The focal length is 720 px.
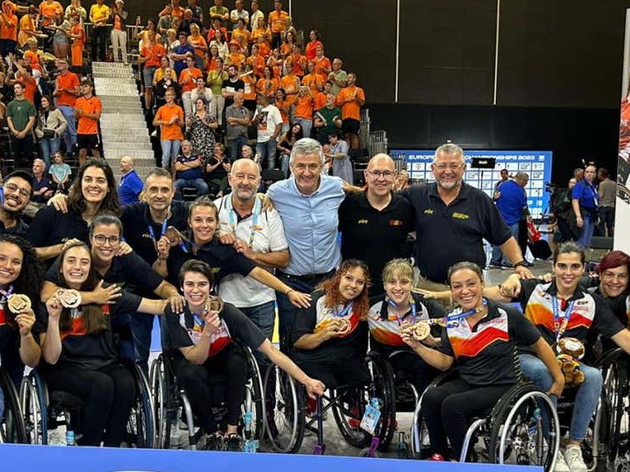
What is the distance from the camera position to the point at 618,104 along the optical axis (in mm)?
18719

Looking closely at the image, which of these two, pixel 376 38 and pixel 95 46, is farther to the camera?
pixel 376 38

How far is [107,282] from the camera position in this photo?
12.2ft

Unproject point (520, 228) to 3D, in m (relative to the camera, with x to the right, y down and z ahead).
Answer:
(3.19, -0.12, 11.32)

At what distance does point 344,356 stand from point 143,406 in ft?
3.56

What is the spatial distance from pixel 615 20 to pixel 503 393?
1769 cm

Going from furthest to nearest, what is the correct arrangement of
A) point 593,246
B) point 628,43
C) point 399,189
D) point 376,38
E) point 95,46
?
1. point 376,38
2. point 95,46
3. point 593,246
4. point 628,43
5. point 399,189

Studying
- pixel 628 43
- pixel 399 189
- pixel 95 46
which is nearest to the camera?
pixel 399 189

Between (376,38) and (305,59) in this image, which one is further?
(376,38)

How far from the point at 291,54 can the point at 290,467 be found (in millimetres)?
12678

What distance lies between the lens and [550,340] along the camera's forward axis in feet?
12.7

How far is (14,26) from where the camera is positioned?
1239 centimetres

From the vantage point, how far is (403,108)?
17570mm

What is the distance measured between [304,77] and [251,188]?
30.9 ft

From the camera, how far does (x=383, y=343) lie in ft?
12.8

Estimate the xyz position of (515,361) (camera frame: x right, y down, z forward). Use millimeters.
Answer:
(990, 620, 3580)

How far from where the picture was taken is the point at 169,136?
10.7 m

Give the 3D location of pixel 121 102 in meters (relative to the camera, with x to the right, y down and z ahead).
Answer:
(-3.33, -2.30, 12.43)

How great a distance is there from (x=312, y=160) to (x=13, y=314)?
69.9 inches

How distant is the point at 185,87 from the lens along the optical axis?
11.5 metres

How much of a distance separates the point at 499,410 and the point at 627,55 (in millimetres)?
4771

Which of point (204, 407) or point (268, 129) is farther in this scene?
point (268, 129)

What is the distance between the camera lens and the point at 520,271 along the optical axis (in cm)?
402
